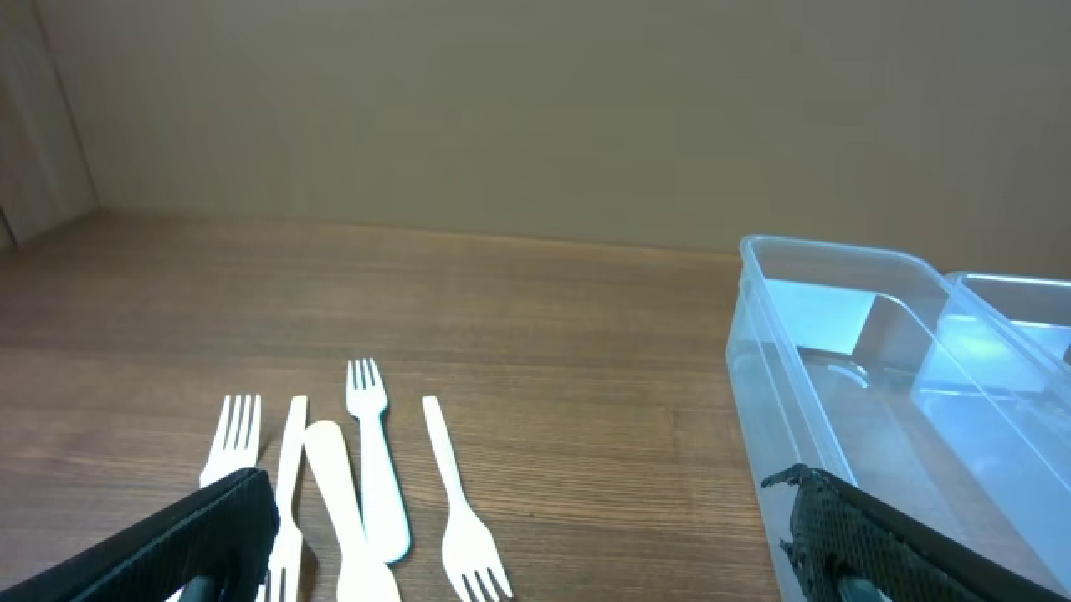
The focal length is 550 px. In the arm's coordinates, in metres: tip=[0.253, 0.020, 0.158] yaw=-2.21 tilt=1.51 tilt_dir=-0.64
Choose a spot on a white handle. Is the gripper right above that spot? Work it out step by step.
White handle: pixel (380, 495)
Spot straight below the gripper: below the image
Offset right in the image ≈ -0.073 m
Offset up in the image ≈ 0.137 m
Image right, in the arm's axes = (cos(yaw), sin(yaw)) = (cos(-2.21), sin(-2.21)) = (-0.597, -0.803)
Image up, in the arm's axes = (-sin(yaw), cos(yaw)) = (0.803, -0.597)
Move = offset right × image right + offset up × image up = -0.073 × (-0.597, -0.803) + 0.137 × (0.803, -0.597) = (0.154, -0.023) m
New position = tip + move = (0.253, 0.020) + (0.154, -0.023) = (0.407, -0.003) m
Distance to move = √(0.154² + (-0.023)²) = 0.156 m
Lined up (within 0.02 m)? 0.156 ≥ 0.02, so no
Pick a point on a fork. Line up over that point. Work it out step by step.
Fork: pixel (471, 552)
Spot straight below the gripper: below the image
Offset right in the image ≈ -0.021 m
Offset up in the image ≈ 0.107 m
Image right, in the arm's axes = (cos(yaw), sin(yaw)) = (cos(-2.21), sin(-2.21)) = (-0.597, -0.803)
Image up, in the arm's axes = (-sin(yaw), cos(yaw)) = (0.803, -0.597)
Move = offset right × image right + offset up × image up = -0.021 × (-0.597, -0.803) + 0.107 × (0.803, -0.597) = (0.098, -0.047) m
New position = tip + move = (0.253, 0.020) + (0.098, -0.047) = (0.351, -0.027) m
Distance to move = √(0.098² + (-0.047)²) = 0.109 m
Lined up already (within 0.02 m)? 0.109 ≥ 0.02, so no
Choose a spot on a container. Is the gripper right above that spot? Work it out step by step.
Container: pixel (894, 393)
Spot straight below the gripper: below the image
Offset right in the image ≈ 0.282 m
Offset up in the image ≈ 0.257 m
Image right, in the arm's axes = (cos(yaw), sin(yaw)) = (cos(-2.21), sin(-2.21)) = (-0.597, -0.803)
Image up, in the arm's axes = (-sin(yaw), cos(yaw)) = (0.803, -0.597)
Move = offset right × image right + offset up × image up = 0.282 × (-0.597, -0.803) + 0.257 × (0.803, -0.597) = (0.038, -0.380) m
New position = tip + move = (0.253, 0.020) + (0.038, -0.380) = (0.291, -0.360) m
Distance to move = √(0.038² + (-0.380)²) = 0.382 m
Lined up (within 0.02 m)? 0.382 ≥ 0.02, so no
